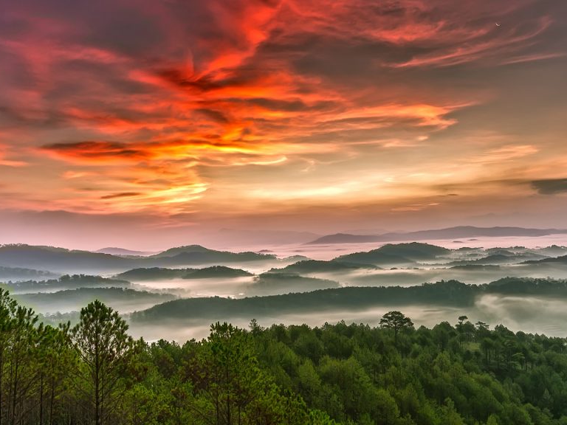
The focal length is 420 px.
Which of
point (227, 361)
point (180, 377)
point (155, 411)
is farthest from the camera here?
point (180, 377)

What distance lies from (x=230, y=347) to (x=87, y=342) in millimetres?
14942

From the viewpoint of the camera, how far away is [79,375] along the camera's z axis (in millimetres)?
47509

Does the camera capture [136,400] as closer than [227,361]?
No

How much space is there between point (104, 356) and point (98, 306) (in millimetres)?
5182

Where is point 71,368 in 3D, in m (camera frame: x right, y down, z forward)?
(-25.31, 18.65, 51.56)

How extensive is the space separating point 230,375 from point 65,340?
19262mm

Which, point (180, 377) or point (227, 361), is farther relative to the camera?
point (180, 377)

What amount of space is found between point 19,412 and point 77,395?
649cm

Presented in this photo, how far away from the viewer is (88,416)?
69804mm

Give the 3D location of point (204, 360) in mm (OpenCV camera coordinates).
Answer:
(-8681, 16167, 46162)

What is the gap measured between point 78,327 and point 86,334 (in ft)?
3.87

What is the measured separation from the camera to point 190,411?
2188 inches

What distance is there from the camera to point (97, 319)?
44661 millimetres

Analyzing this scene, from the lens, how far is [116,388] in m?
49.1

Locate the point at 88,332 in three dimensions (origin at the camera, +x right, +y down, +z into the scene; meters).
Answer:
(-20.28, 12.48, 44.76)

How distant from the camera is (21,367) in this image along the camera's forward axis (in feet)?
174

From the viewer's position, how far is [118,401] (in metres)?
50.5

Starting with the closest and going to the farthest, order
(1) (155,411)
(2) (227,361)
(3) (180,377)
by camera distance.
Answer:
(2) (227,361) → (1) (155,411) → (3) (180,377)

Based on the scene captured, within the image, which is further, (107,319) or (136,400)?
(136,400)

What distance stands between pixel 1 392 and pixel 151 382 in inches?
946

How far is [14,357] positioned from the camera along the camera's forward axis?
164 ft

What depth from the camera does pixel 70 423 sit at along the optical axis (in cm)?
6831
